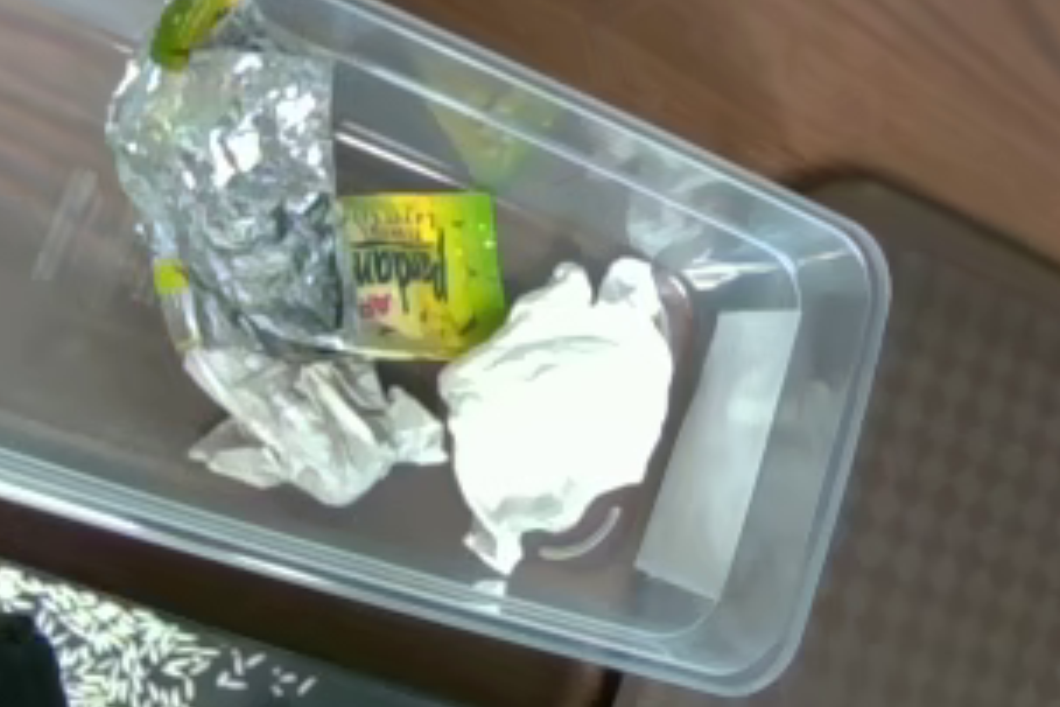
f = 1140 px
The camera's distance to the silver foil at (218, 124) comes out to 27.4 cm.
Along the camera's viewing axis, the white tissue at (554, 393) is 35.2 cm out.
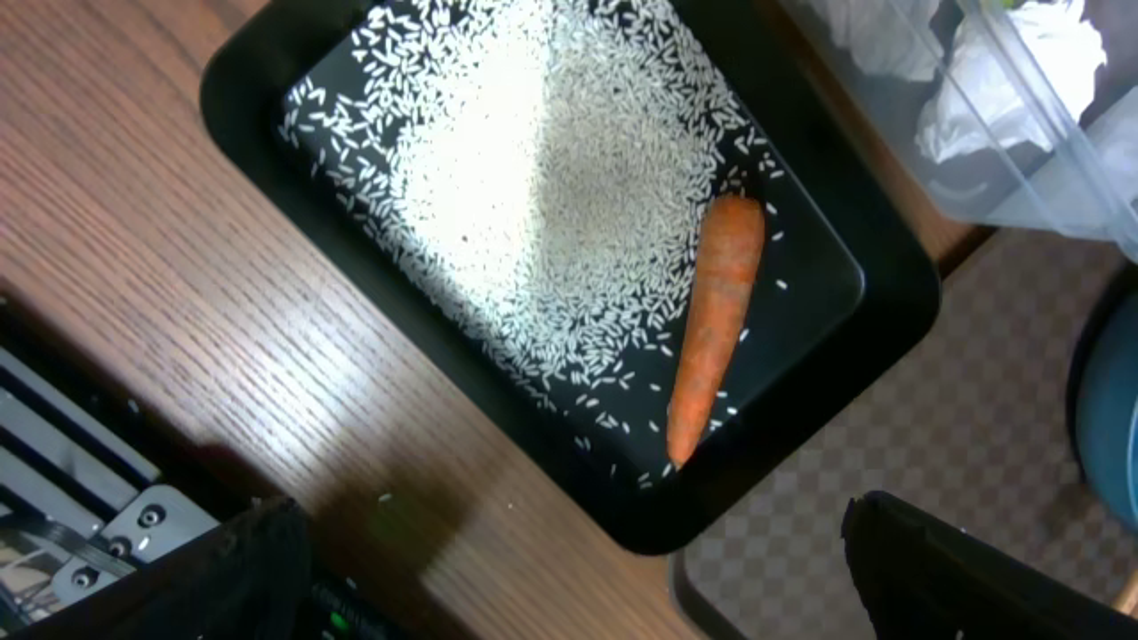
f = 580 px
The camera's distance to the carrot comes out to 24.9 cm.
Along the camera's viewing axis, the black tray at (850, 317) is 29.1 cm out.
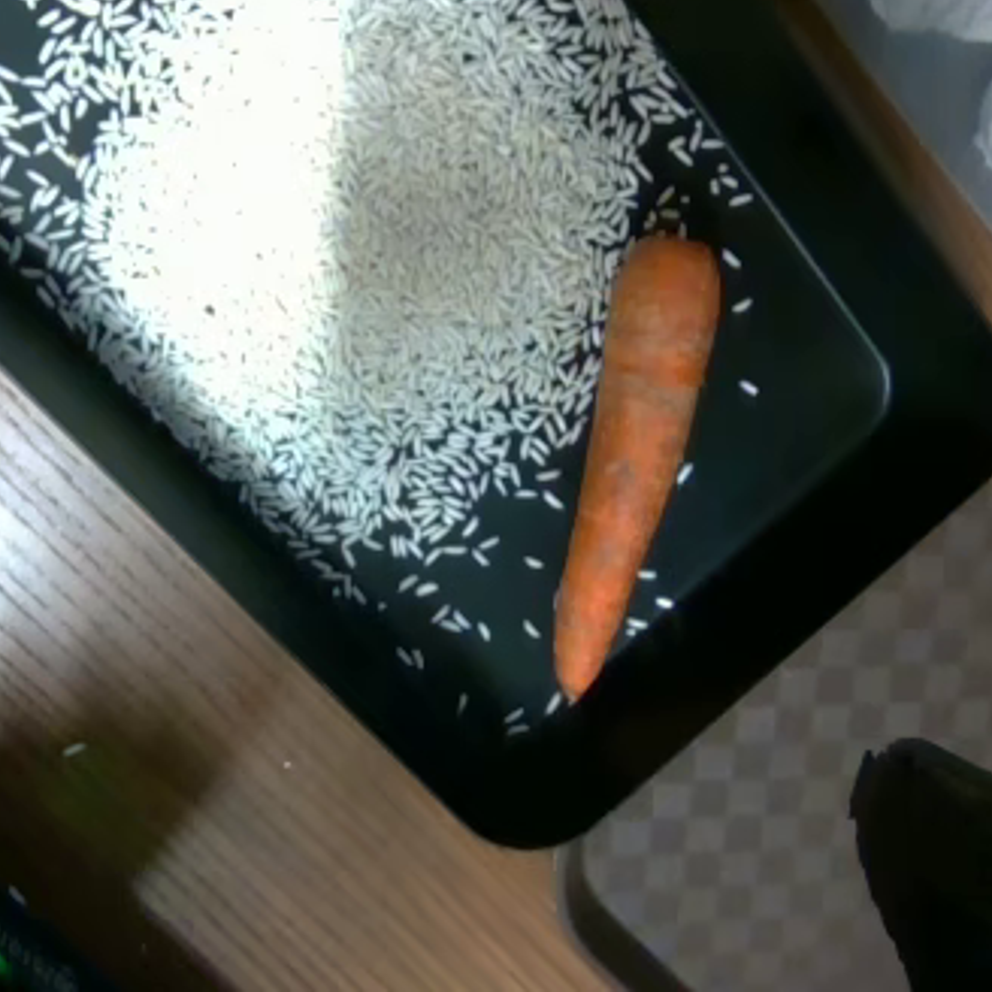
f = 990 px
The camera's distance to the black tray comes out to 29.2 cm.
Along the camera's viewing axis, the carrot is 24.9 cm out.
